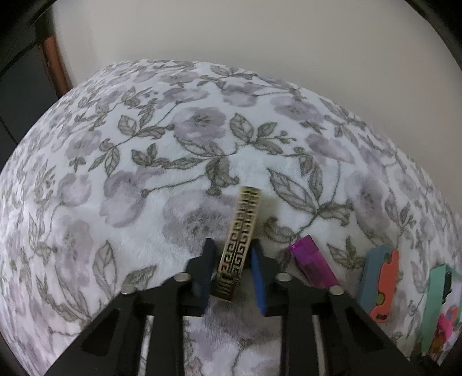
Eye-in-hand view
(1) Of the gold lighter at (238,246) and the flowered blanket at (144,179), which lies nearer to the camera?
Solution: the gold lighter
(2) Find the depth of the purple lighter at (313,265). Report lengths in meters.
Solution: 0.110m
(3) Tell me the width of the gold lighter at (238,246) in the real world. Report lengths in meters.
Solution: 0.015m
